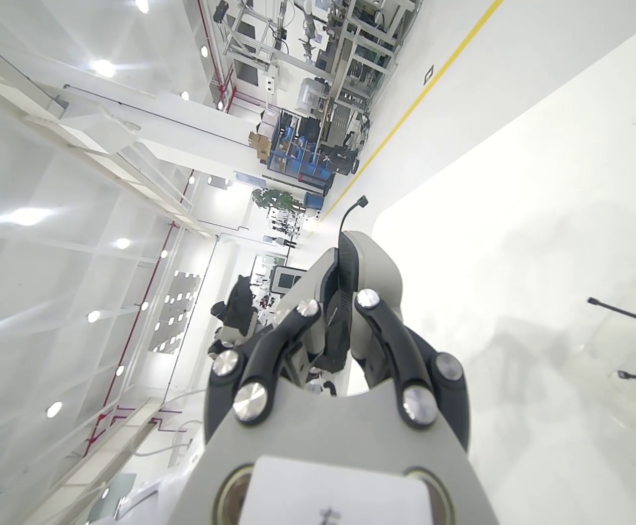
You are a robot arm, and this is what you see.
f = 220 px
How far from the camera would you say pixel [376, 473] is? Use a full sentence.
The camera sees pixel [376, 473] at a depth of 2 in.
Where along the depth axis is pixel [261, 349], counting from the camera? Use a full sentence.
Pixel [261, 349] lies at roughly 3 in from the camera.
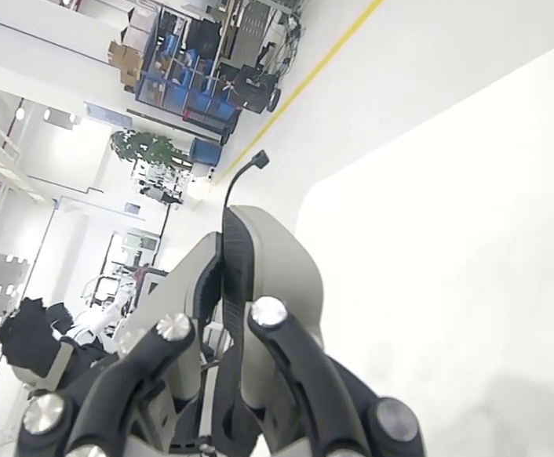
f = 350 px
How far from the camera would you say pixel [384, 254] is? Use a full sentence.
The camera sees pixel [384, 254] at a depth of 16 in.
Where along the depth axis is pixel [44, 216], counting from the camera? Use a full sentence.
Pixel [44, 216] lies at roughly 246 in from the camera.
